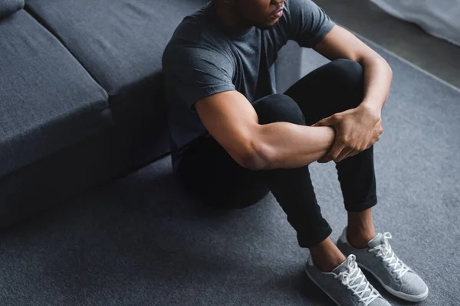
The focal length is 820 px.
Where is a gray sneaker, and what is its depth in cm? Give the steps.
Pixel: (386, 268)
Edges: (343, 232), (425, 297)
Apparent span = √((425 - 343)² + (297 - 232)²) = 105 px
Physical span ≈ 26.0 cm
Distance = focal length · physical span / apparent span = 820 · 26.0 / 105 = 203.0 cm
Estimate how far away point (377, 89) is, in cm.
191.3
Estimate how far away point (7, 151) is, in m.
1.97
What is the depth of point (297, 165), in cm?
181.5
